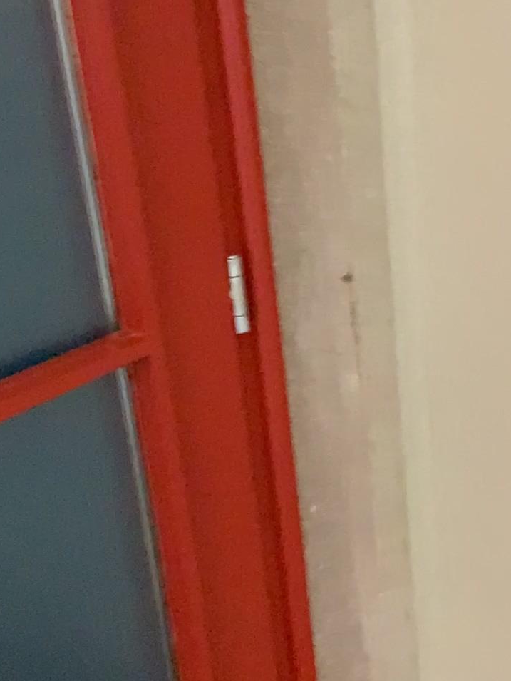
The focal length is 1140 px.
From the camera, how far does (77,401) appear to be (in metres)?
1.19

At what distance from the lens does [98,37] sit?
1022 millimetres

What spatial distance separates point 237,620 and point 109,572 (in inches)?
8.2

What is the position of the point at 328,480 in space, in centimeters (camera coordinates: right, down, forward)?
(9, 16, 133)

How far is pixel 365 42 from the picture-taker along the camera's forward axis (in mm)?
1160

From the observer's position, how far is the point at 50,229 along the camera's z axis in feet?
3.66

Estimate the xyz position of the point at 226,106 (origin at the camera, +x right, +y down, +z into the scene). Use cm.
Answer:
(-3, -25, 121)

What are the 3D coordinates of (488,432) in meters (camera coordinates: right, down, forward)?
(0.28, 0.11, 1.35)

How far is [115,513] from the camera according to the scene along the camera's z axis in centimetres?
125

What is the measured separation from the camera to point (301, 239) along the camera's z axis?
123cm

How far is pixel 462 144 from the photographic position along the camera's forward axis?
1.23m

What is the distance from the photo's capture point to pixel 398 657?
60.7 inches

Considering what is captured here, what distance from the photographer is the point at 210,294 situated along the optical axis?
1234 millimetres
